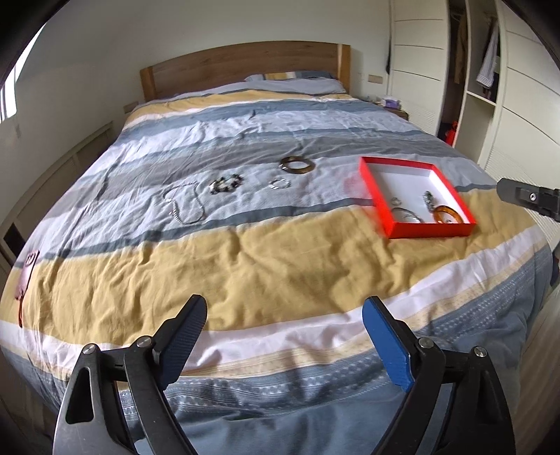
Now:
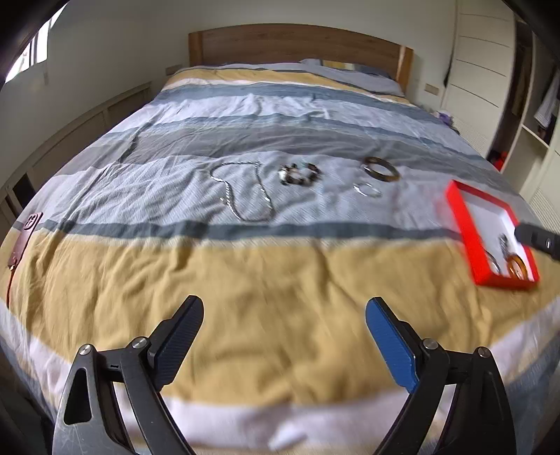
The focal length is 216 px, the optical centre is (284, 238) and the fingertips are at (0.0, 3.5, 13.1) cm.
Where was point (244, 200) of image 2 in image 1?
[185, 211]
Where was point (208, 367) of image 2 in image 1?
[162, 316]
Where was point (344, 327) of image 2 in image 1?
[243, 276]
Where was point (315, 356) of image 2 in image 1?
[225, 298]
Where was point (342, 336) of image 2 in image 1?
[240, 281]
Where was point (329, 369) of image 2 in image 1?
[232, 304]
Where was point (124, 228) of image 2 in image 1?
[107, 245]
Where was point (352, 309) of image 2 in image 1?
[250, 265]
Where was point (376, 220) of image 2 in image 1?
[280, 204]
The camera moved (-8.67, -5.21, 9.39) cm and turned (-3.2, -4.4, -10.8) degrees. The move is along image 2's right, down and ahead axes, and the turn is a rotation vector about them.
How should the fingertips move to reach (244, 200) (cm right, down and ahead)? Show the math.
In image 1: (185, 211)
Lens distortion: too large to triangulate
Depth ≈ 28.2 cm
Right of the camera = (x − centre x) × depth ÷ focal length = (244 − 284) × 28.2 ÷ 216 = -5.2 cm
Down from the camera = (y − centre y) × depth ÷ focal length = (200 − 238) × 28.2 ÷ 216 = -5.0 cm
From the fingertips = (right, down, depth) − fingertips = (-5.2, -5.0, 28.2) − (0.0, 3.5, 13.1) = (-5.2, -8.5, 15.1) cm
If I closed now, would that point be between the fingertips? no
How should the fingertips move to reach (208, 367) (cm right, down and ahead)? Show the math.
In image 1: (162, 316)
Lens distortion: too large to triangulate
Depth ≈ 14.9 cm
Right of the camera ≈ -6.3 cm
Down from the camera ≈ 10.7 cm
From the fingertips = (right, down, depth) − fingertips = (-6.3, 10.7, 14.9) − (0.0, 3.5, 13.1) = (-6.3, 7.2, 1.8) cm
If I closed now, would that point be between the fingertips? no
